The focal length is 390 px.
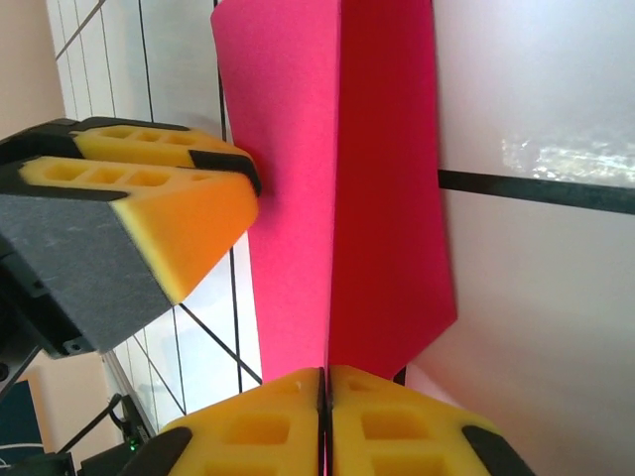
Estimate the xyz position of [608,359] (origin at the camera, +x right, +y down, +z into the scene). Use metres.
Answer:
(0.049, 0.020, 0.066)

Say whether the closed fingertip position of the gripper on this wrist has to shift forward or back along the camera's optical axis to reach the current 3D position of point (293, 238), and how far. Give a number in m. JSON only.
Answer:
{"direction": "forward", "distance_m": 0.034}

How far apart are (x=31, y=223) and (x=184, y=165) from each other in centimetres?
4.9

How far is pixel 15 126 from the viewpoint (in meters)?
0.54

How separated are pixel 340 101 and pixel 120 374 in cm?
59.5

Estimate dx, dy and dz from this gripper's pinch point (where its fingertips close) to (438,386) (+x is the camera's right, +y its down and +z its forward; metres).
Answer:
(0.028, 0.001, 0.003)

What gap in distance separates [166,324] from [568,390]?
28.2cm

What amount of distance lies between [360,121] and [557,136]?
3.4cm

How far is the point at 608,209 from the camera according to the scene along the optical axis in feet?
0.20

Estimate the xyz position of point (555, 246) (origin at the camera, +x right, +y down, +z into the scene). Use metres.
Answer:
(0.042, 0.001, 0.069)

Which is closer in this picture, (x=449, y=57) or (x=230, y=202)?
(x=449, y=57)

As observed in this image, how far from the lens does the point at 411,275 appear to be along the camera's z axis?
0.08 metres

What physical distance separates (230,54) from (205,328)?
0.496ft

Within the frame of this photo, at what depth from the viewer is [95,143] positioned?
0.426ft

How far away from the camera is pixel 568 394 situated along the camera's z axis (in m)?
0.07

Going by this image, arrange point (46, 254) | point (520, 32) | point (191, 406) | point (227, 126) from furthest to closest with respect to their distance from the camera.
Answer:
point (191, 406), point (227, 126), point (46, 254), point (520, 32)

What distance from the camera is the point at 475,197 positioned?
80 millimetres

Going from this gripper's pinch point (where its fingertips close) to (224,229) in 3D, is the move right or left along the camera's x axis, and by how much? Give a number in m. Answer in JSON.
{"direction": "left", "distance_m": 0.030}

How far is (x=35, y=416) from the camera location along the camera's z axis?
65.2cm

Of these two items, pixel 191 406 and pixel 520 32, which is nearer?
pixel 520 32

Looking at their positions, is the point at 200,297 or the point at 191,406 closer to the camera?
the point at 200,297

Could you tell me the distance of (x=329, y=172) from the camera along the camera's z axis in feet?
0.34

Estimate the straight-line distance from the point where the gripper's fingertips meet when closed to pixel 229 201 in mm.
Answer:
60

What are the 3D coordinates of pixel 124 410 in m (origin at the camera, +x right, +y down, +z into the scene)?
(-0.245, 0.213, 0.493)

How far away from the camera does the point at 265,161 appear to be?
13.3cm

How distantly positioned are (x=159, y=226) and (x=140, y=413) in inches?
18.53

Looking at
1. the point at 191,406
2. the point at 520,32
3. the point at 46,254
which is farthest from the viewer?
the point at 191,406
